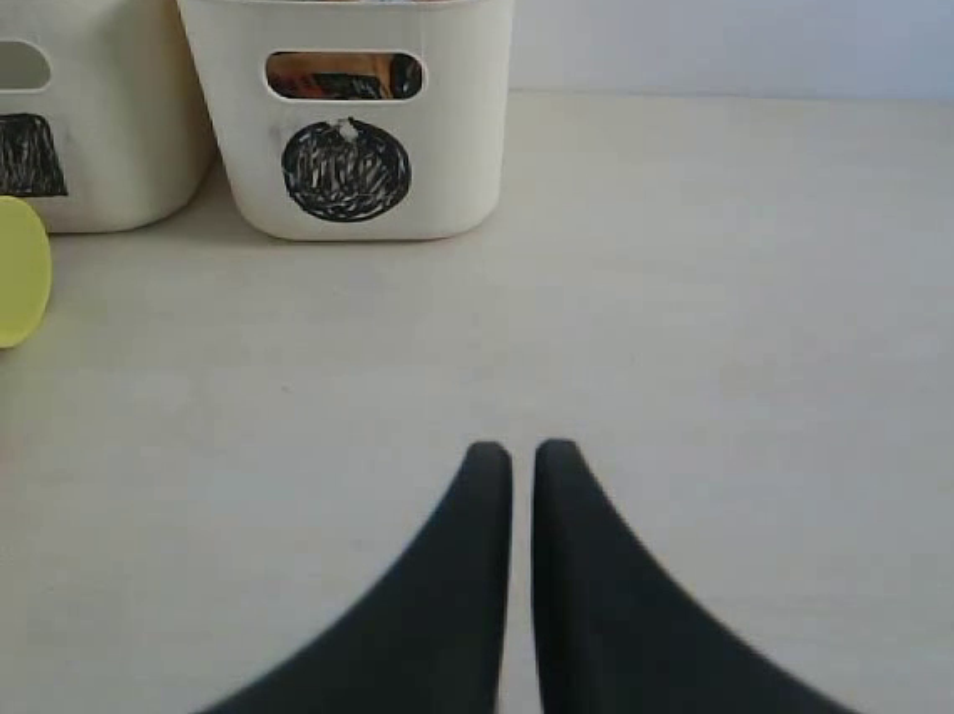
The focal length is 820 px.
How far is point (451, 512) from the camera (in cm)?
9.3
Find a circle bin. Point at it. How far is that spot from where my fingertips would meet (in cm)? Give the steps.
Where the fingertips would meet: pixel (529, 498), depth ~ 12.0 cm
Circle bin: pixel (425, 149), depth ~ 44.1 cm
Forward = object depth - fingertip depth = 44.1 - 12.0 = 32.1 cm
Right of the fingertips ~ -5.7 cm
Down from the fingertips ~ -10.1 cm
Total distance = sqrt(forward**2 + right**2 + down**2) = sqrt(32.1**2 + (-5.7)**2 + (-10.1)**2) = 34.1 cm
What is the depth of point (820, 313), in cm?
44.3
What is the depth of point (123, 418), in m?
0.367
